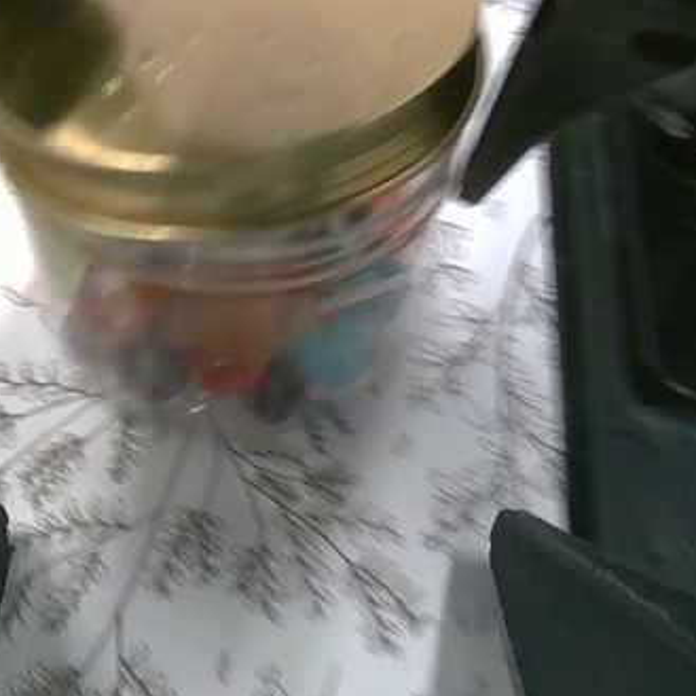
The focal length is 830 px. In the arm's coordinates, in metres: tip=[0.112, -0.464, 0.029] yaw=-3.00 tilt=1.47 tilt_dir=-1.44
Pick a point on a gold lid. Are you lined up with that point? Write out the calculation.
Gold lid: pixel (212, 60)
Spot straight below the gripper: (242, 535)
Gap right in the picture ≈ -0.010 m
Gap up in the picture ≈ 0.043 m
Picture right, in the arm's axes = (cos(yaw), sin(yaw)) = (cos(-3.00), sin(-3.00)) = (-0.990, -0.141)
Picture up, in the arm's axes = (-sin(yaw), cos(yaw)) = (0.141, -0.990)
Move = gap right × picture right + gap up × picture up = -0.010 × (-0.990, -0.141) + 0.043 × (0.141, -0.990) = (0.016, -0.041) m
Goal = tip + move = (0.112, -0.464) + (0.016, -0.041) = (0.128, -0.505) m
Length of the move = √(0.016² + (-0.041)²) = 0.044 m
Lined up (within 0.02 m)? 0.044 ≥ 0.02, so no
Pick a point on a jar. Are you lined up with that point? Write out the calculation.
Jar: pixel (231, 178)
Spot straight below the gripper: (242, 535)
Gap right in the picture ≈ -0.006 m
Gap up in the picture ≈ 0.020 m
Picture right, in the arm's axes = (cos(yaw), sin(yaw)) = (cos(-3.00), sin(-3.00)) = (-0.990, -0.141)
Picture up, in the arm's axes = (-sin(yaw), cos(yaw)) = (0.141, -0.990)
Move = gap right × picture right + gap up × picture up = -0.006 × (-0.990, -0.141) + 0.020 × (0.141, -0.990) = (0.009, -0.019) m
Goal = tip + move = (0.112, -0.464) + (0.009, -0.019) = (0.121, -0.483) m
Length of the move = √(0.009² + (-0.019)²) = 0.021 m
Lined up (within 0.02 m)? 0.021 ≥ 0.02, so no
